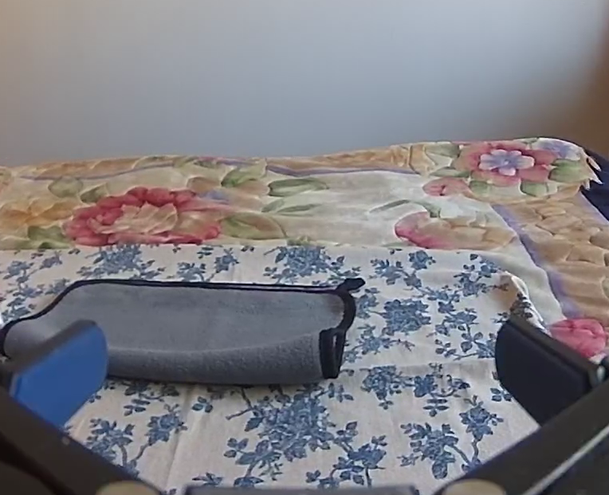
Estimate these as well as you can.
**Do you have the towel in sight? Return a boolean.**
True

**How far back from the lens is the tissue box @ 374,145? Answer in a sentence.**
This image doesn't seem to have a tissue box in it.

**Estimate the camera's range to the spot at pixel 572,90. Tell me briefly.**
Around 168.5 centimeters.

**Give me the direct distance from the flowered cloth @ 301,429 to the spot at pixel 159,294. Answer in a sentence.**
They're about 24.4 centimeters apart.

